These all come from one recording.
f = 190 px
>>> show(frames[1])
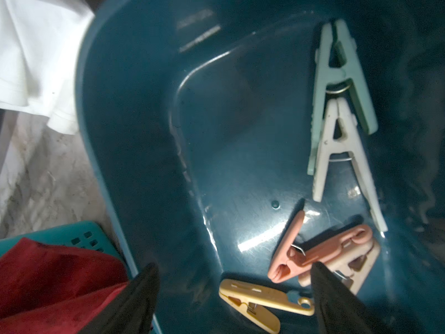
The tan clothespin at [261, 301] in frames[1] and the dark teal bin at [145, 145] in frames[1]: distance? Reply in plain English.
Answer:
~5.7 in
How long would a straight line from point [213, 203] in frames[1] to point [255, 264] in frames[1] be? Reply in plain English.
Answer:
Estimated: 2.4 in.
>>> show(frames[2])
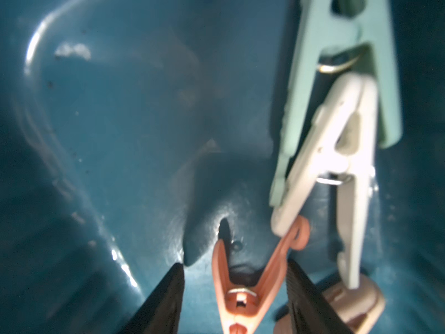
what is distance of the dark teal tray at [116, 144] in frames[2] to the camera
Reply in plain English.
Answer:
That's 3.3 in.
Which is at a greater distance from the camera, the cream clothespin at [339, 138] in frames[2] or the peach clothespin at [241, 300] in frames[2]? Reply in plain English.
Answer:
Looks like the peach clothespin.
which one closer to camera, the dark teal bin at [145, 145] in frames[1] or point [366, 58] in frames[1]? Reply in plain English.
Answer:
I'd say point [366, 58] in frames[1].
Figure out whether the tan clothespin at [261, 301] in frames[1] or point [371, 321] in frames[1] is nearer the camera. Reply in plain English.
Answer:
Closer: point [371, 321] in frames[1]
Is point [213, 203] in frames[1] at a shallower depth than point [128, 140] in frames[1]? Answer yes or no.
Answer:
no
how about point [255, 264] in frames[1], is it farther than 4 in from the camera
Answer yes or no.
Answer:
yes
